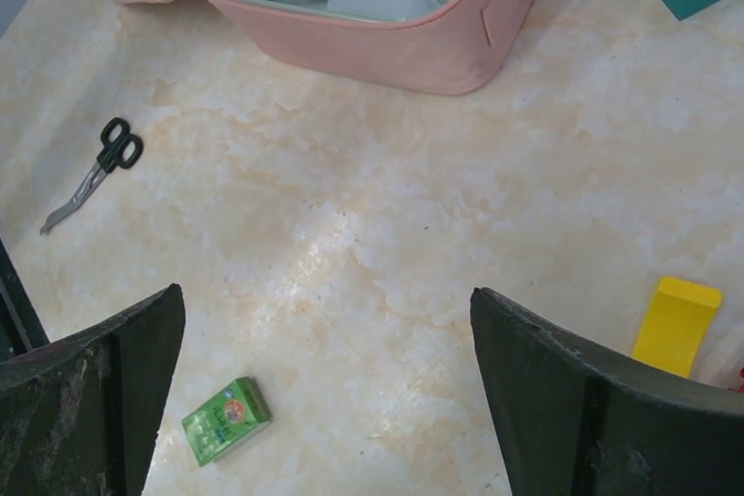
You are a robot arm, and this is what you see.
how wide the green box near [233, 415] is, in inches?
1.4 inches
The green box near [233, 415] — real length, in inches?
2.4 inches
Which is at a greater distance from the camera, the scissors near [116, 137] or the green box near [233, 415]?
The scissors
